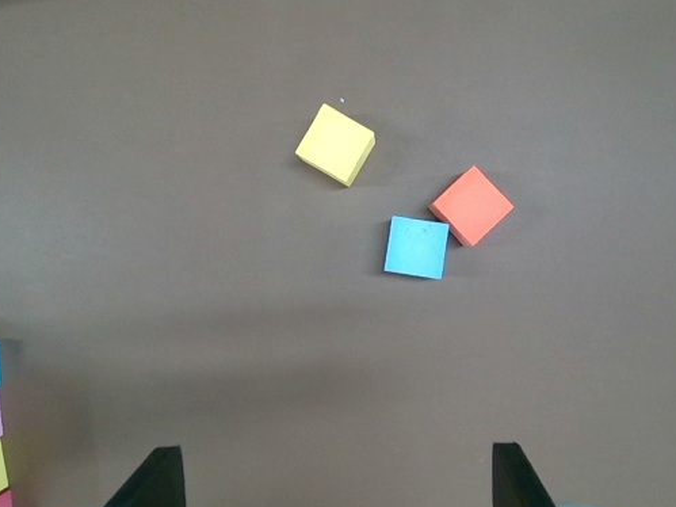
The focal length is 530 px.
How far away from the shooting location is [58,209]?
64.3 cm

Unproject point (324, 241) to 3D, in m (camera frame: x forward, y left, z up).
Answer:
(0.614, 0.015, 0.013)

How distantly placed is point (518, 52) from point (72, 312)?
60.5 centimetres

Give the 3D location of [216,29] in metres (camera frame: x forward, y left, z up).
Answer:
(0.620, 0.141, 0.260)

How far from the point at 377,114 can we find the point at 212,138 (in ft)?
0.638

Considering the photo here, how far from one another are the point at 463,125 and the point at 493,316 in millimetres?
223

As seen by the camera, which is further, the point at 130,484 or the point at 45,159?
the point at 45,159

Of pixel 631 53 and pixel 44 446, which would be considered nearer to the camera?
pixel 631 53

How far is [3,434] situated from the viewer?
0.655 meters

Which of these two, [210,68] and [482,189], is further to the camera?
[210,68]

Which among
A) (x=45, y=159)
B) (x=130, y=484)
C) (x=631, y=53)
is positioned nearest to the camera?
(x=130, y=484)

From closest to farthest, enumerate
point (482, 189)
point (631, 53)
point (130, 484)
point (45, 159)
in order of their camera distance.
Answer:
point (130, 484), point (482, 189), point (631, 53), point (45, 159)

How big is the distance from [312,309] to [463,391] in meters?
0.201

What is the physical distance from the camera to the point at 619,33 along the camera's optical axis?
0.577 meters

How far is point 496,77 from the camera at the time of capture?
23.28 inches

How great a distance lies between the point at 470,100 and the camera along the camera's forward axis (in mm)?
595

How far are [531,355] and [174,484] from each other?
527mm

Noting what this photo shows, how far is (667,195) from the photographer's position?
0.576 meters

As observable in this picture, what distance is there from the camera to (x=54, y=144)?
2.105 ft

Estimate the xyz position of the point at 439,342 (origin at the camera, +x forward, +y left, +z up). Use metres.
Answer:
(0.603, -0.119, -0.103)

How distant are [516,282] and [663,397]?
8.60 inches

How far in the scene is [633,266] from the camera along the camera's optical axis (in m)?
0.581

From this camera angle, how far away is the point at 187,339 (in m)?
0.631
